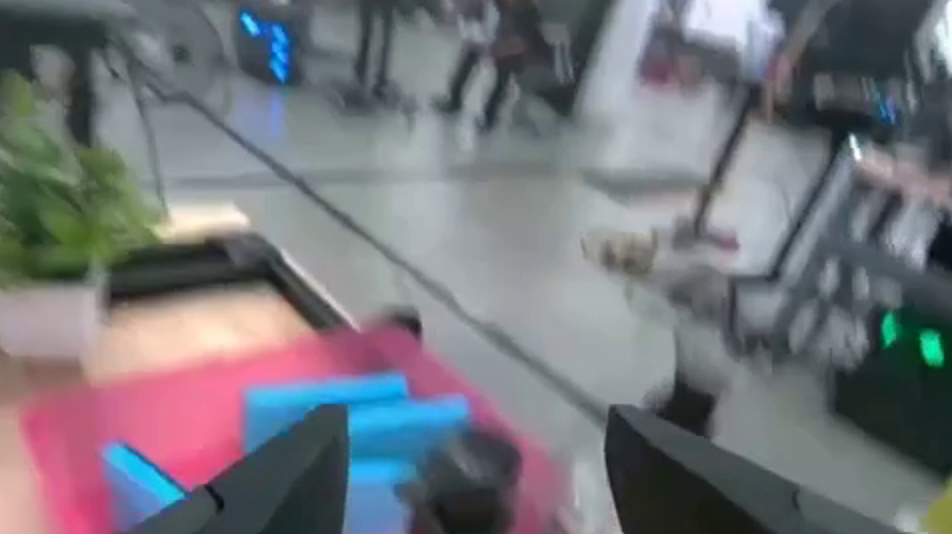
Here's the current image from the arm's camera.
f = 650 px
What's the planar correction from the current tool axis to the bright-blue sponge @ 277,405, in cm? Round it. left by 9 centimeters, then down by 13 centimeters
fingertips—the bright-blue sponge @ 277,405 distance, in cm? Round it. approximately 30 centimeters
